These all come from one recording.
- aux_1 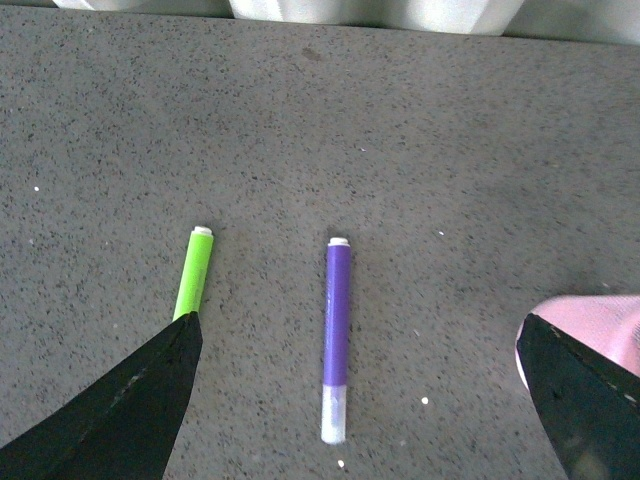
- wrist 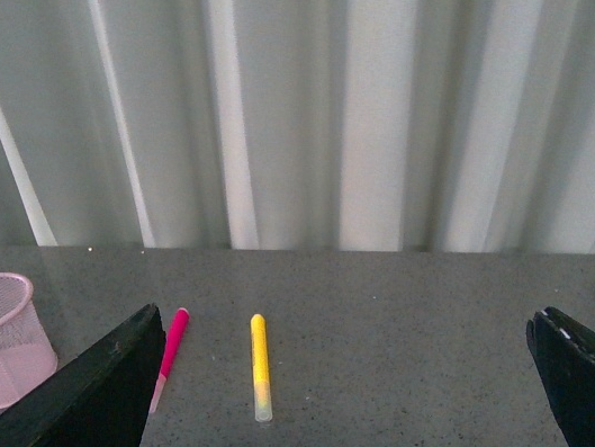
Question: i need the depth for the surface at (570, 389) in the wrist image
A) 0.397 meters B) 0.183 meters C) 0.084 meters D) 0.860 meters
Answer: C

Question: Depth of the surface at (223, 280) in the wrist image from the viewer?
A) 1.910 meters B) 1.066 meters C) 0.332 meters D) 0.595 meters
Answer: D

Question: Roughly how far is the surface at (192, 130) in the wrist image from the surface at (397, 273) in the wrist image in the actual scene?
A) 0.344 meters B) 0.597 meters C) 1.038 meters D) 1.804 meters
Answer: A

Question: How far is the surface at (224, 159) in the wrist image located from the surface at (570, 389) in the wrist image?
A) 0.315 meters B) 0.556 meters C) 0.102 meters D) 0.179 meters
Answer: B

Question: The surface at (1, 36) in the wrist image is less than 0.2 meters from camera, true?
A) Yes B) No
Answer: B

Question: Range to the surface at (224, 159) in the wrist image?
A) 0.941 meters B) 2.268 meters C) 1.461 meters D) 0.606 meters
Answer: D

